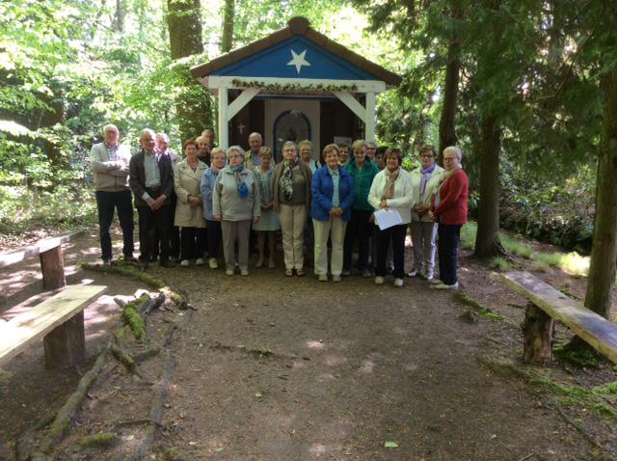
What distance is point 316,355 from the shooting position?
449 cm

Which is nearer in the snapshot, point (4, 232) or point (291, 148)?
point (291, 148)

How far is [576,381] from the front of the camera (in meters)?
4.00

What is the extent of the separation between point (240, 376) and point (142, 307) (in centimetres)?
178

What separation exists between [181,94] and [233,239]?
5.57 metres

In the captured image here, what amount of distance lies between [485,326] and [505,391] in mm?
1531

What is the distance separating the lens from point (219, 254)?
27.0 feet

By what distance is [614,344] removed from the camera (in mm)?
3045

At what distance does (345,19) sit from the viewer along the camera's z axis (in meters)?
15.9

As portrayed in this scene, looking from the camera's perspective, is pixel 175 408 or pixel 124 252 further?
pixel 124 252

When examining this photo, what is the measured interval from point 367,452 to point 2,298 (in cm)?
506

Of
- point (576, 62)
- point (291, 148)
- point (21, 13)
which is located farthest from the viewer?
point (21, 13)

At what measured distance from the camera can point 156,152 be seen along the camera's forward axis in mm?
7062

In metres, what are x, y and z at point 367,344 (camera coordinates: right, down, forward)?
(0.57, 1.10, 4.77)

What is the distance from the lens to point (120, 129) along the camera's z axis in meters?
22.7

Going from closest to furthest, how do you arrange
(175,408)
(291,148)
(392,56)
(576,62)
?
(175,408), (576,62), (291,148), (392,56)

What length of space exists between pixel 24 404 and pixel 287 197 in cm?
407

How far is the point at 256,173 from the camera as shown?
716cm

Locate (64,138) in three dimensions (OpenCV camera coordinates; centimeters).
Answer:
(-716, -270, 1454)

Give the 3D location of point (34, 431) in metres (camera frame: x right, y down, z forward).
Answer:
(-1.69, 1.24, 3.06)

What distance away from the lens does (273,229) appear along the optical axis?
7281 mm

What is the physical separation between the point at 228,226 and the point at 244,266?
63 cm

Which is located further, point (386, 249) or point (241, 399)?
point (386, 249)
